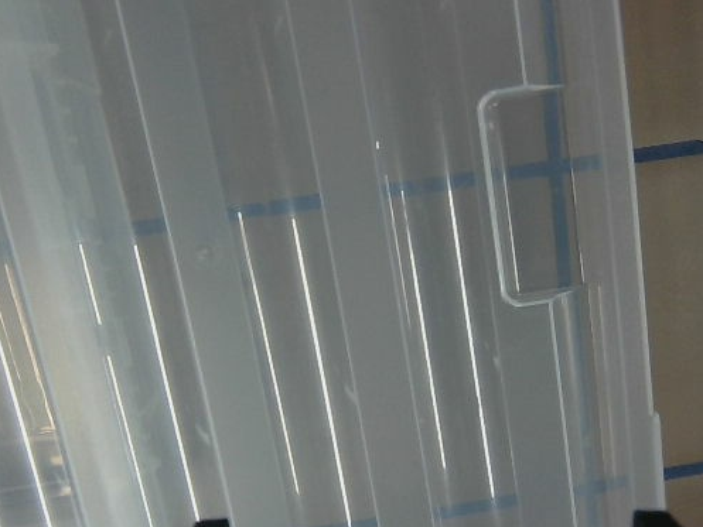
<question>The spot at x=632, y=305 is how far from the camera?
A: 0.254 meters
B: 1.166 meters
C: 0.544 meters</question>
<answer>A</answer>
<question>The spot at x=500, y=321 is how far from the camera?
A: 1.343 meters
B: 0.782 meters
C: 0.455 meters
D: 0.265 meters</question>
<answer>C</answer>
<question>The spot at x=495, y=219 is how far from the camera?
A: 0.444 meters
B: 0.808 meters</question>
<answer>A</answer>
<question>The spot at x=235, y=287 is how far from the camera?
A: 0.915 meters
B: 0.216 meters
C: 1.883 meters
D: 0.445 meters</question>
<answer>D</answer>
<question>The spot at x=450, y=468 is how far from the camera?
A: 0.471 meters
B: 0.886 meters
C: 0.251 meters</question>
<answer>A</answer>
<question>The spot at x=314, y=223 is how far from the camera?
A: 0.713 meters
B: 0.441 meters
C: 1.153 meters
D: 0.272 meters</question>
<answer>B</answer>
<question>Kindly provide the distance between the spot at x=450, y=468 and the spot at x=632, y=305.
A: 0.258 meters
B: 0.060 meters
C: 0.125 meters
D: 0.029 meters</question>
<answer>A</answer>
